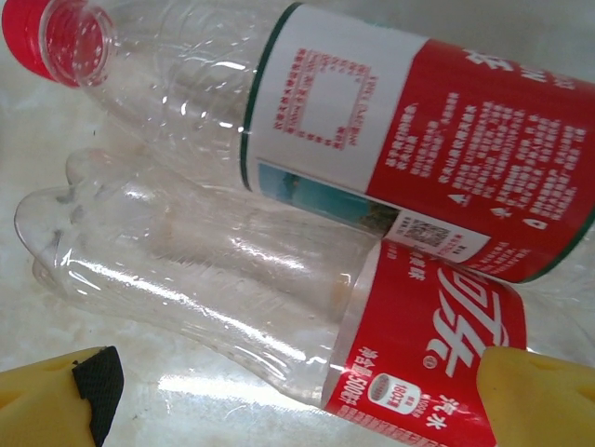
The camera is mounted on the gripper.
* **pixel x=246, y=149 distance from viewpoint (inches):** 4
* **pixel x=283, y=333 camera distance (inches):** 7
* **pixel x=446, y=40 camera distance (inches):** 6
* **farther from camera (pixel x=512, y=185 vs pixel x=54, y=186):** pixel x=54, y=186
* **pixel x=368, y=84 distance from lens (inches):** 4
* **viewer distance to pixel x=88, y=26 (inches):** 5
